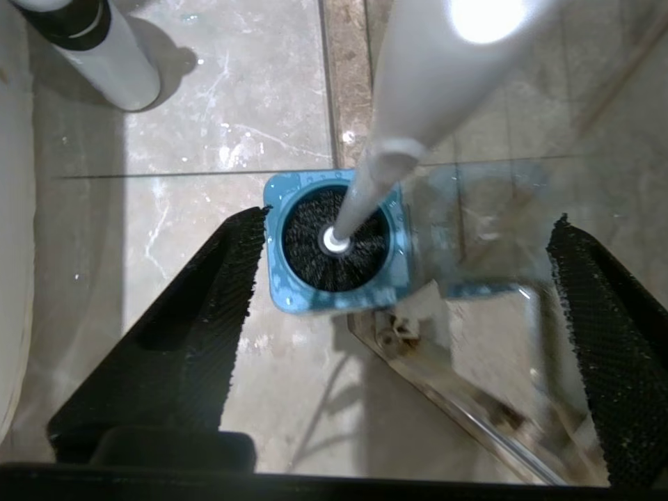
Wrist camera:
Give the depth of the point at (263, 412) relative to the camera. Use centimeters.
48 cm
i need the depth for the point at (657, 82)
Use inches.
21 in
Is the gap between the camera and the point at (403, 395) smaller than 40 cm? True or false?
False
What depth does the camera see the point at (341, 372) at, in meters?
0.49 m
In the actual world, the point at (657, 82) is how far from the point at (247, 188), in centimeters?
53 cm
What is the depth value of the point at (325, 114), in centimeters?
51 cm
